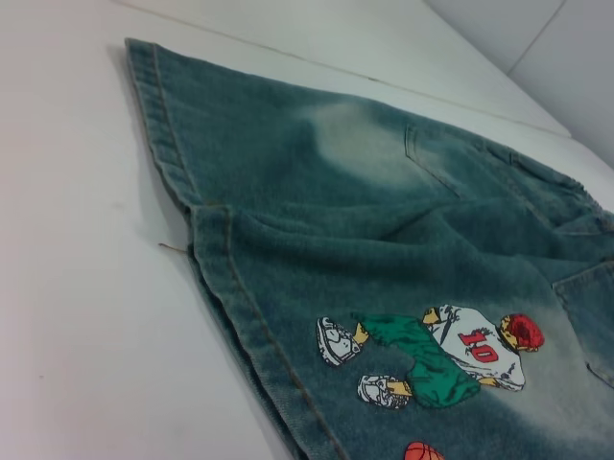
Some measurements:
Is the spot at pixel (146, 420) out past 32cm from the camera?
no

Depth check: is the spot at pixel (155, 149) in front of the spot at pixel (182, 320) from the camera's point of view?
no

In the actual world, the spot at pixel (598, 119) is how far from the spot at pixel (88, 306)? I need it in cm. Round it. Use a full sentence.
Taking depth into account, the spot at pixel (598, 119) and the spot at pixel (88, 306) are 94cm apart.

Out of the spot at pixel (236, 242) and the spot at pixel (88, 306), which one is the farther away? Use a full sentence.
Between the spot at pixel (236, 242) and the spot at pixel (88, 306), the one lying at greater depth is the spot at pixel (236, 242).

